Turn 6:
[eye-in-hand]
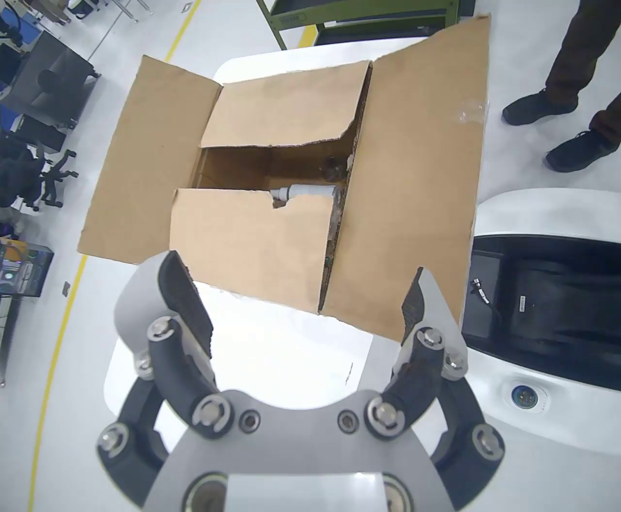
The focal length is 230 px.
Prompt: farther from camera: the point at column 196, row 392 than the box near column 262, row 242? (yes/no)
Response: no

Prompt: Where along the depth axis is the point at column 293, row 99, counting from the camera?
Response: 29.3 centimeters

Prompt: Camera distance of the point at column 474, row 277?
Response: 63.5 centimeters

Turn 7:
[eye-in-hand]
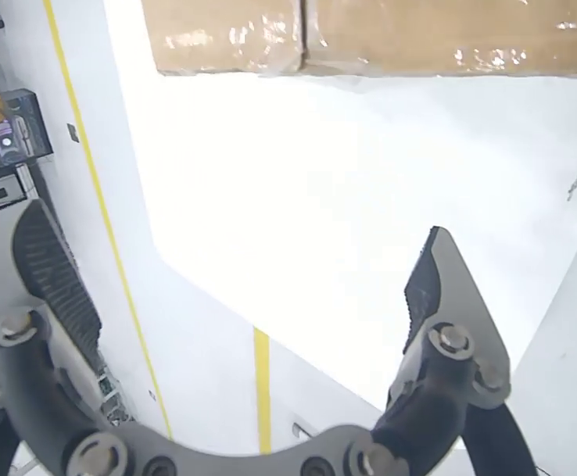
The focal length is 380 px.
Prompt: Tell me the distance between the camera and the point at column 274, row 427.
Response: 224.2 centimeters

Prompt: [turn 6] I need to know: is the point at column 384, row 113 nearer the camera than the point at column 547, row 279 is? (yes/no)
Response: yes

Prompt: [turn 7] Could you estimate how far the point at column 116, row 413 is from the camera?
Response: 500.9 centimeters

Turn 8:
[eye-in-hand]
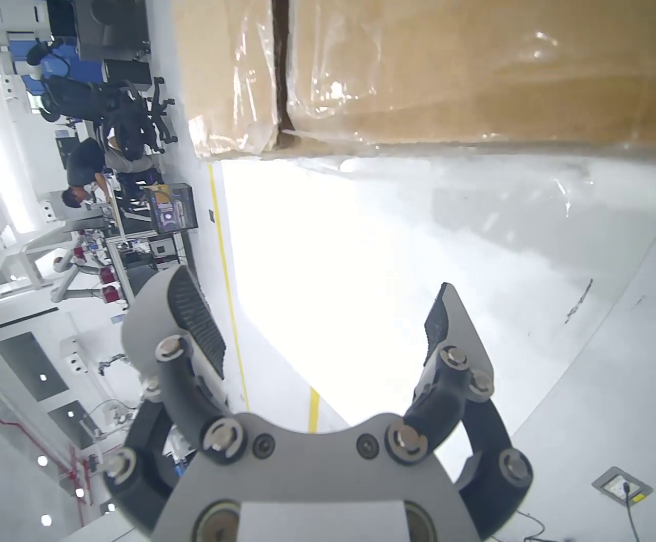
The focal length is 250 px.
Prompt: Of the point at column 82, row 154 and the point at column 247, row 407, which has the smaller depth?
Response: the point at column 82, row 154

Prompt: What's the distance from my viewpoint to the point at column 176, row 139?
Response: 253.8 centimeters

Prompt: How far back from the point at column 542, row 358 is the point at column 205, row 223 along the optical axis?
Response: 242.4 centimeters

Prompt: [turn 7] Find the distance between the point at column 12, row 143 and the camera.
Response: 243.6 centimeters

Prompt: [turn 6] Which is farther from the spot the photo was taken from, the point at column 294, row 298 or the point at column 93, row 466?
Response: the point at column 93, row 466

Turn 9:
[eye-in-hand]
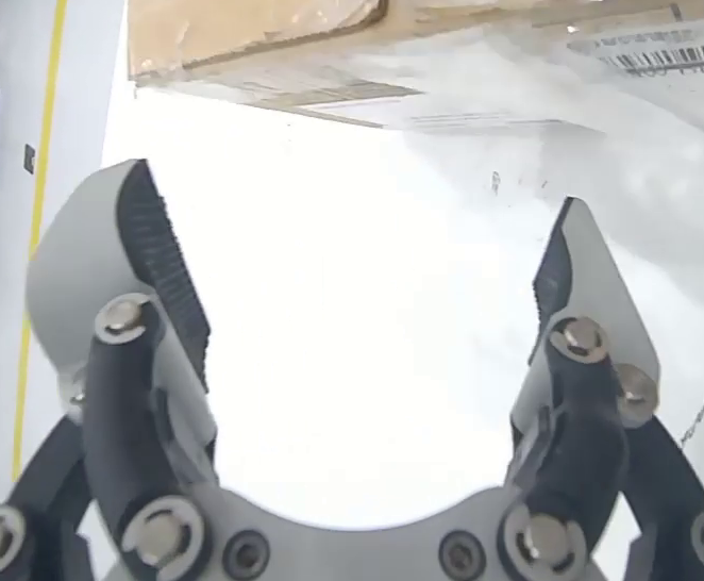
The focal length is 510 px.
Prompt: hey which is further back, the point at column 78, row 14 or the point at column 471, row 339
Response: the point at column 78, row 14

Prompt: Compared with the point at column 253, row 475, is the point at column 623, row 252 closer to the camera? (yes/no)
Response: yes

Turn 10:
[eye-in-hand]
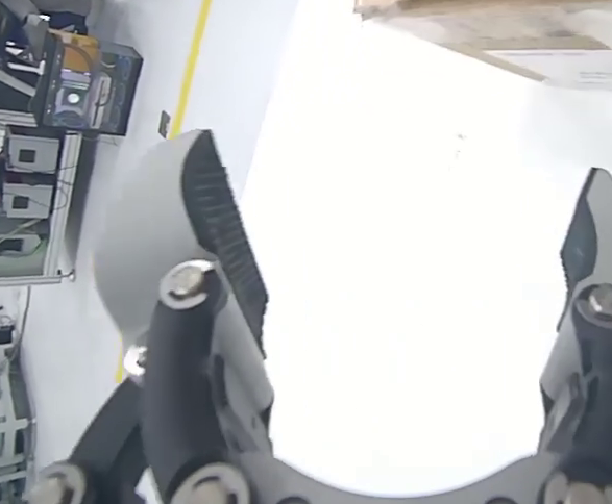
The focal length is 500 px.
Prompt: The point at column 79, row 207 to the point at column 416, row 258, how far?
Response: 357.9 centimeters

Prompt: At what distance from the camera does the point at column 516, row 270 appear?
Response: 33.1 centimeters

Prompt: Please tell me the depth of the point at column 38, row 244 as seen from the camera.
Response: 360.1 centimeters

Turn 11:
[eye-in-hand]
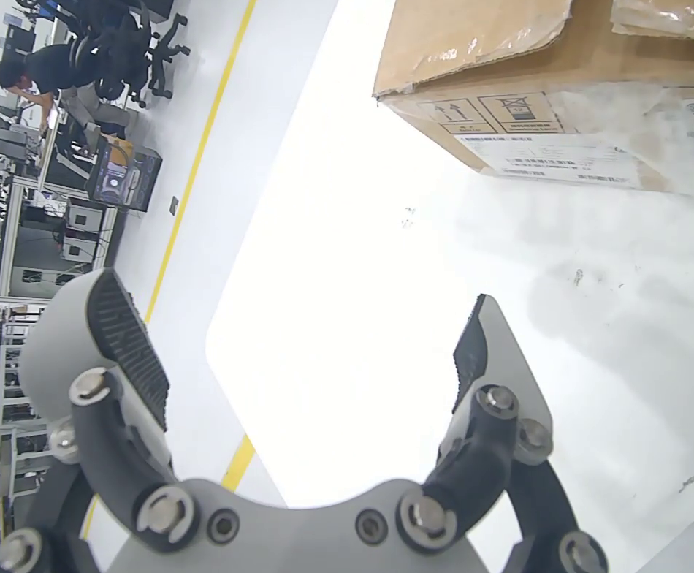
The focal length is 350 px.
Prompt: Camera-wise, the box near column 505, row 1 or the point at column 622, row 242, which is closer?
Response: the box near column 505, row 1

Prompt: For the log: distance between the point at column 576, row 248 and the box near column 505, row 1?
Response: 19.2 centimeters

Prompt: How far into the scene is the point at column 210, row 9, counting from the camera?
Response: 227.1 centimeters

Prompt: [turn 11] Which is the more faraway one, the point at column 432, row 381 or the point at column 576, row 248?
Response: the point at column 432, row 381

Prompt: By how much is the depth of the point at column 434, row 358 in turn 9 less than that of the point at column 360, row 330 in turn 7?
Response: 14.7 centimeters

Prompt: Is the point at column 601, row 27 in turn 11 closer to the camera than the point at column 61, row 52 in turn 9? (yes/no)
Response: yes

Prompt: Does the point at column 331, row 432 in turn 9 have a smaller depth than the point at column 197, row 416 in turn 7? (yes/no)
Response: yes

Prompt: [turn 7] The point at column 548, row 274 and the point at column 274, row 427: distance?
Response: 223.5 centimeters

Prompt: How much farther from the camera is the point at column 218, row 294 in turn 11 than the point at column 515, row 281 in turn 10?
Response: 150.1 centimeters

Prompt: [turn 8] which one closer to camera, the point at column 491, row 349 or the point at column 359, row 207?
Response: the point at column 491, row 349

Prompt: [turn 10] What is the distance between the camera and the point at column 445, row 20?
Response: 18.4 centimeters

